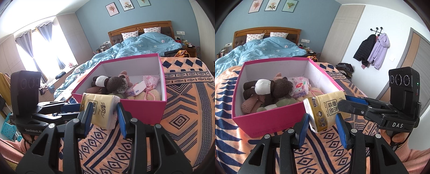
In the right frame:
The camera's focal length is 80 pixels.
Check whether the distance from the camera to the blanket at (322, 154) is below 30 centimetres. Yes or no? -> Yes
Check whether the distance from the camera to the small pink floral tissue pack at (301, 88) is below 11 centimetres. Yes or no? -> No
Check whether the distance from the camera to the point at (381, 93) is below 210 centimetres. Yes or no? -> Yes
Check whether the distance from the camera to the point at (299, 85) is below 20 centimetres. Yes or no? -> No
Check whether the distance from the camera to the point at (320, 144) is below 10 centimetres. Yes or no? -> No
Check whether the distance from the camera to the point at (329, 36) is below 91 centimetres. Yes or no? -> No
